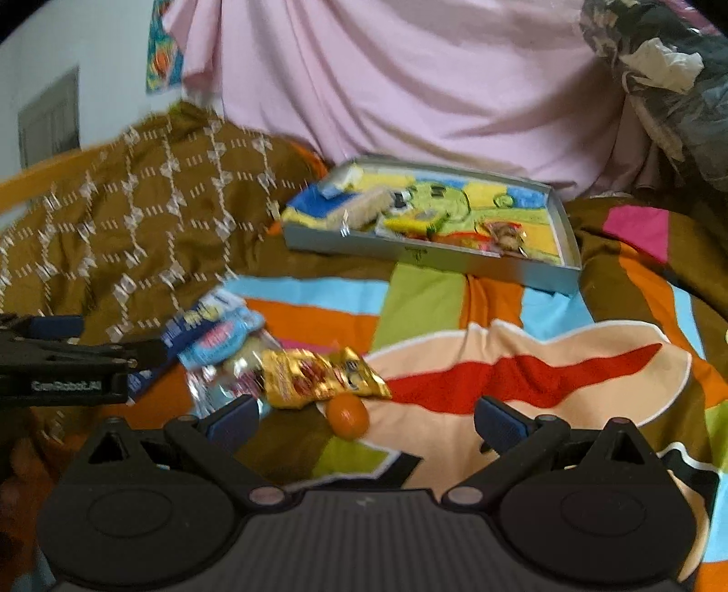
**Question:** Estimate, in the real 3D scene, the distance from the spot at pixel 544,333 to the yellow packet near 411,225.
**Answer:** Roughly 18.1 cm

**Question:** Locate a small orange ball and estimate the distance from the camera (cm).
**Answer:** 348,414, 24.2 cm

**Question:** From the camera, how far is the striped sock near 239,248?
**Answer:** I can't tell, because I don't see any striped sock.

